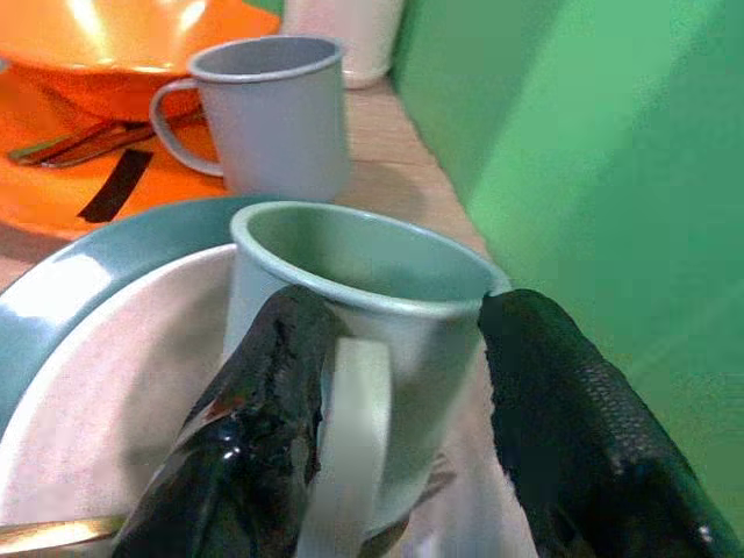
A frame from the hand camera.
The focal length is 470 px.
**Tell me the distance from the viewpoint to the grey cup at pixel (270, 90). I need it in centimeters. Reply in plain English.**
The camera sees the grey cup at pixel (270, 90) at a depth of 21.5 cm.

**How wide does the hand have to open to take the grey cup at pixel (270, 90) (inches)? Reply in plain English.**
The width of the grey cup at pixel (270, 90) is 4.3 in.

